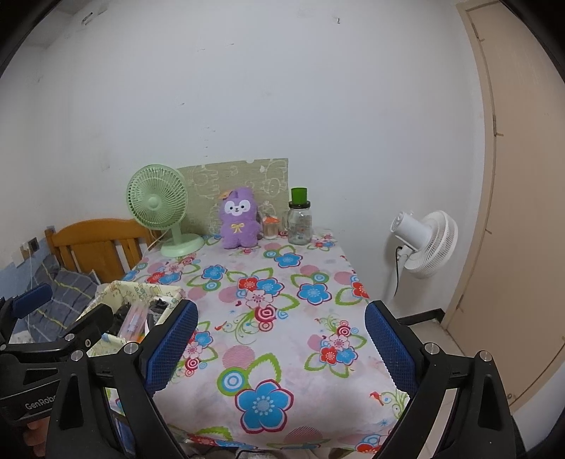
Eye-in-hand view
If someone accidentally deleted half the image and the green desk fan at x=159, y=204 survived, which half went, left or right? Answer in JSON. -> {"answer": "right"}
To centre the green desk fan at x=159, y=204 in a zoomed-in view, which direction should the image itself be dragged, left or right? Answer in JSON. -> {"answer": "right"}
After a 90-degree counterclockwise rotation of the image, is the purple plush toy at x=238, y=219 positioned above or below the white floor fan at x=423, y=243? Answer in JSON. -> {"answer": "below"}
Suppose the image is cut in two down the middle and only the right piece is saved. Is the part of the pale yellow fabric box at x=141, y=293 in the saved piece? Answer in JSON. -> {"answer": "no"}
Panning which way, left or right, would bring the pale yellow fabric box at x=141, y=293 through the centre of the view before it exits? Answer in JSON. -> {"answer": "left"}
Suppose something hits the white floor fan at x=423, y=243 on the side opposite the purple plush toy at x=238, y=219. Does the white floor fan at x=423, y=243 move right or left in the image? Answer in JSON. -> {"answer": "left"}
